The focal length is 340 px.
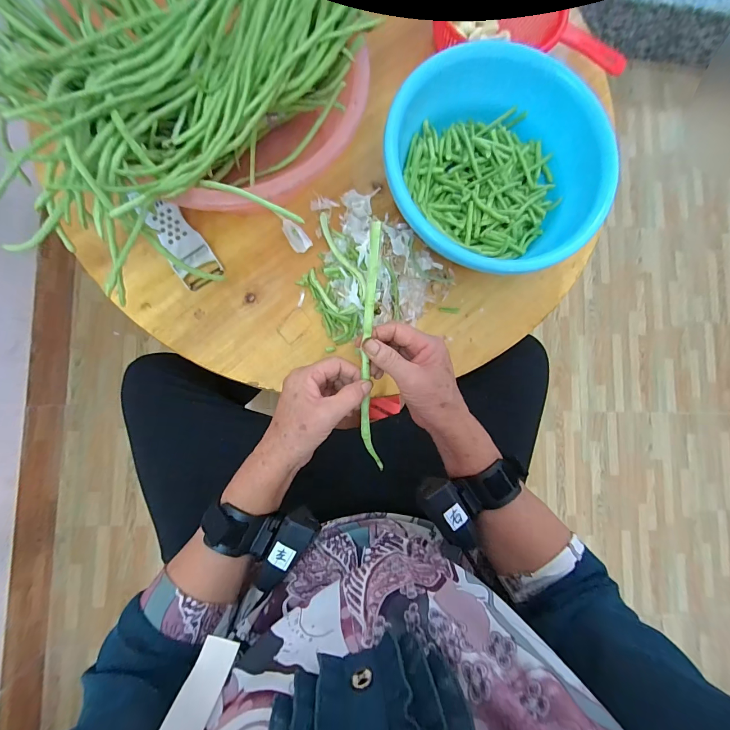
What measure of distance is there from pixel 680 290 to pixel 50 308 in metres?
1.738

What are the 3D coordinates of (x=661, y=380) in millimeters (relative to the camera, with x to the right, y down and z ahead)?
(875, 46, 999)

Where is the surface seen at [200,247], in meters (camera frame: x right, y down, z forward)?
(-0.222, -0.158, 0.458)

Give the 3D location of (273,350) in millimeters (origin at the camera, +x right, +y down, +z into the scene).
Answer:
(-127, -20, 468)

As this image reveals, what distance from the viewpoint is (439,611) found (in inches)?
8.73

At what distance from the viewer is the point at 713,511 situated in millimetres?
980

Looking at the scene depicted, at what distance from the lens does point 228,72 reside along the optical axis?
1.231 ft

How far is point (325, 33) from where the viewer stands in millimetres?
363

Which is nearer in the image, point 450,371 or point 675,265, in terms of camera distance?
point 450,371

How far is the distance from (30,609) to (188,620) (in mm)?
873

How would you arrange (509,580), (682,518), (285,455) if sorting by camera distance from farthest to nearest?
(682,518) > (509,580) > (285,455)

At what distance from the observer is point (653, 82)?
3.534ft

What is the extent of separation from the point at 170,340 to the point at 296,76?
13.84 inches

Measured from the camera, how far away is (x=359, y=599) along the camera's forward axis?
0.857 ft

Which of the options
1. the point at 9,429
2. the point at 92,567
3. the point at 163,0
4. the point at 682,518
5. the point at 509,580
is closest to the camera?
the point at 509,580

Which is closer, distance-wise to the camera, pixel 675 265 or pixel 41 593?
pixel 41 593

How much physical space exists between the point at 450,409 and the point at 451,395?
1.2 centimetres

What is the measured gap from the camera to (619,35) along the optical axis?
1.004 meters

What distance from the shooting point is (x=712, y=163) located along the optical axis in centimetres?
105.4

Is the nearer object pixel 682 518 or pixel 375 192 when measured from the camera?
pixel 375 192

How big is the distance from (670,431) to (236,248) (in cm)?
123.8

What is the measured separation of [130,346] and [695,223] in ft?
5.532

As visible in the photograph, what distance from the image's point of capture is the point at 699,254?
1.045 meters
